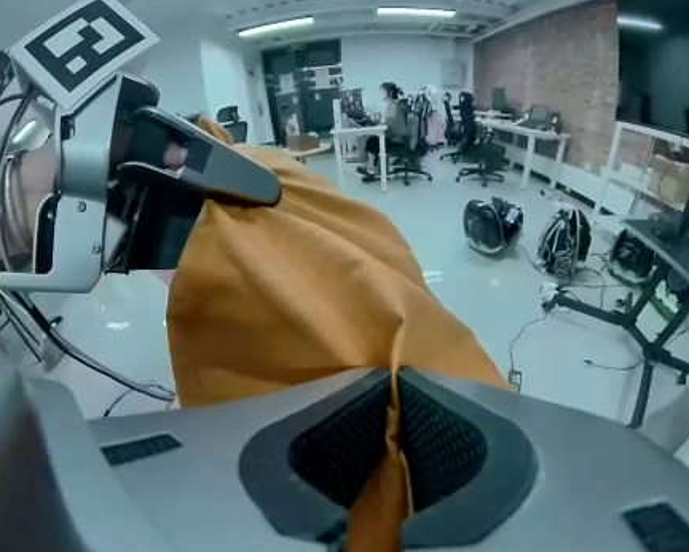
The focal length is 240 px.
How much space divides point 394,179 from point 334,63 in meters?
3.52

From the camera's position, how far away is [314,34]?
3413 mm

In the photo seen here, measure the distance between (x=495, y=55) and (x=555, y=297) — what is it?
4.82 m

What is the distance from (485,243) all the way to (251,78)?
5.25 m

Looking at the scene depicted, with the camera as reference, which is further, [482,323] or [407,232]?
[407,232]

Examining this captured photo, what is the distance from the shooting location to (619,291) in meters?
0.91

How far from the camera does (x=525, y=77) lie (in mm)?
2268

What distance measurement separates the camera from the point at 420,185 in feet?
8.88

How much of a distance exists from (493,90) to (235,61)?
177.49 inches

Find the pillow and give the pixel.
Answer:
[389,457]

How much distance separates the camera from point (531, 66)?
2.06 meters

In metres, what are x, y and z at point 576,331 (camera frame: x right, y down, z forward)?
(1.129, 0.315, 0.861)

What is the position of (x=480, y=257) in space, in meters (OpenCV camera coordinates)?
(0.911, -0.112, 1.451)

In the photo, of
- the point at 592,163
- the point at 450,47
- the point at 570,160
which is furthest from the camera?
the point at 450,47

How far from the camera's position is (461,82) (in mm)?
3911

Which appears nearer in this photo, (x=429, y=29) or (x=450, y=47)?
(x=429, y=29)

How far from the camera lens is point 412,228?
1.90 metres

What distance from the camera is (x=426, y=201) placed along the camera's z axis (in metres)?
2.30
